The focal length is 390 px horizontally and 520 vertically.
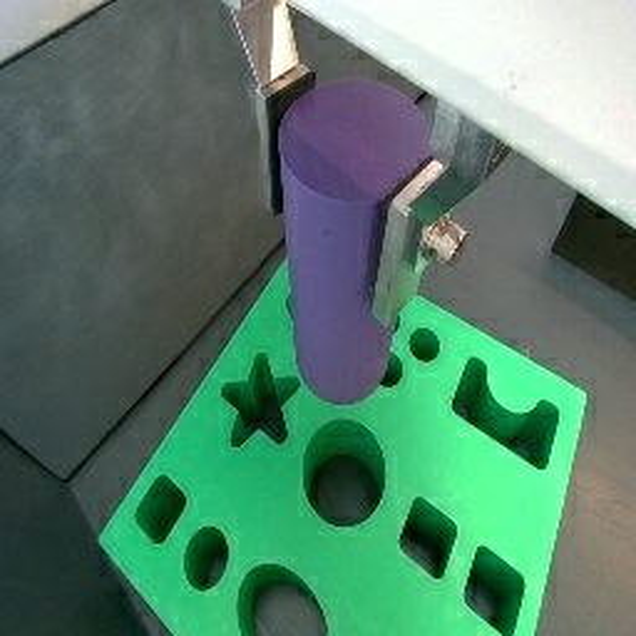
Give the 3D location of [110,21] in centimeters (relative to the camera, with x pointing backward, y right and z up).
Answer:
(-31.5, -16.4, 18.4)

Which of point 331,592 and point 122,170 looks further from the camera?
point 122,170

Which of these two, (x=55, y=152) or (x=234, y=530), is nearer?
(x=234, y=530)

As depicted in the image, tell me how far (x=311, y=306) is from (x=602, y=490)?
10.14 inches

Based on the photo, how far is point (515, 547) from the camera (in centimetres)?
21.9

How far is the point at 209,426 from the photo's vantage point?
10.50 inches

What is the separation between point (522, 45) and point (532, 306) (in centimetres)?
32.9

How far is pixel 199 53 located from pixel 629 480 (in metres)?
0.43

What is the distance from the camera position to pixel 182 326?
0.35 m

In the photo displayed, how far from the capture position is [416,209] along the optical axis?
114 mm

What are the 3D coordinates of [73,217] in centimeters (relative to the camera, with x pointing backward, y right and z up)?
(-30.4, -18.7, 6.1)

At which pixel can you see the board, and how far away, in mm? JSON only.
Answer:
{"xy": [542, 498], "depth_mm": 230}

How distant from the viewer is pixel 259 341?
294 millimetres

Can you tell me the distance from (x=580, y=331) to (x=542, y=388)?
110mm

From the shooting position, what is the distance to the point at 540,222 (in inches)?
15.40

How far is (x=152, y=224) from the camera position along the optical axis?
335 millimetres

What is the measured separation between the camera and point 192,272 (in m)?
0.35
